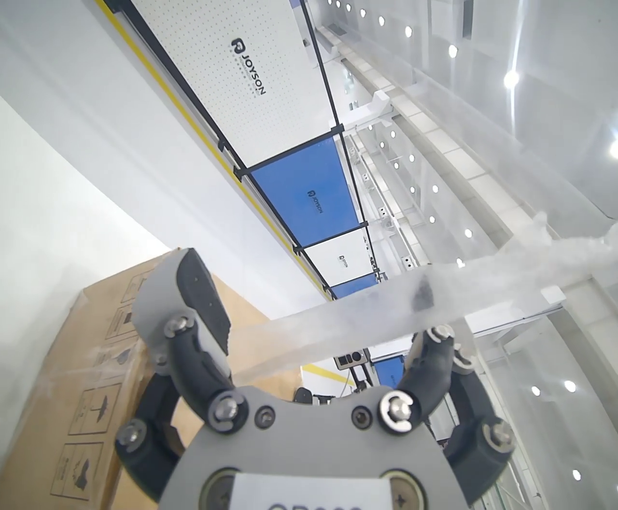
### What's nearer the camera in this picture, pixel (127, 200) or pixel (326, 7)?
pixel (127, 200)

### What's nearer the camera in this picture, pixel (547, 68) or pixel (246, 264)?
pixel (246, 264)

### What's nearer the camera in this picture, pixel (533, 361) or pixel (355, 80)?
pixel (533, 361)

